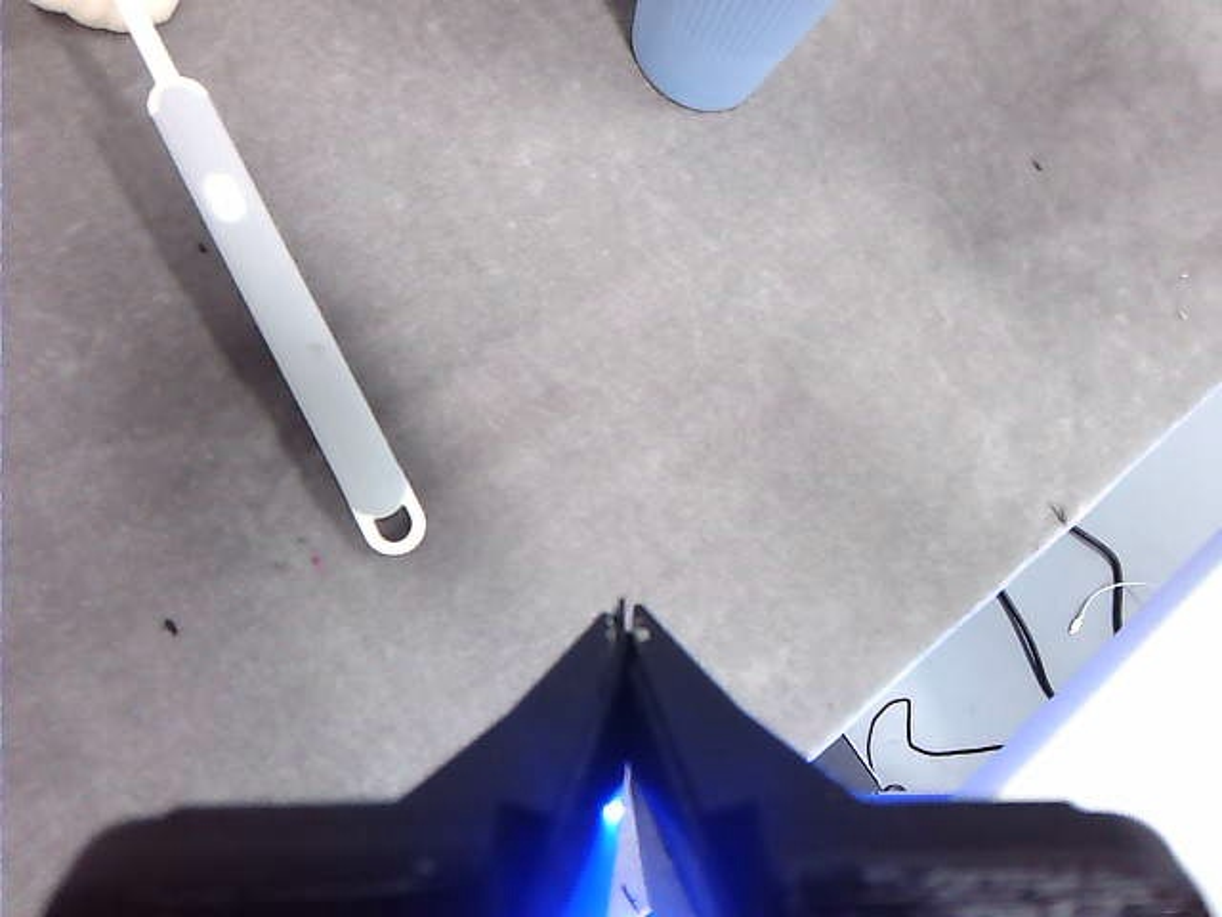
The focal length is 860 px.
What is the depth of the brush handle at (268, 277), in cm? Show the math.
Actual size ~ 16.5 cm
Endpoints: (168, 80), (407, 550)
Size in the image = sqrt((407 - 168)**2 + (550 - 80)**2) = 527 px
Distance from the camera = focal length * actual size / size in the image = 860 * 16.5 / 527 = 26.9 cm
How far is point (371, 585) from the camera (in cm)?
27.2
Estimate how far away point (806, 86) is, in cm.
37.3
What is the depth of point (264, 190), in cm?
29.7
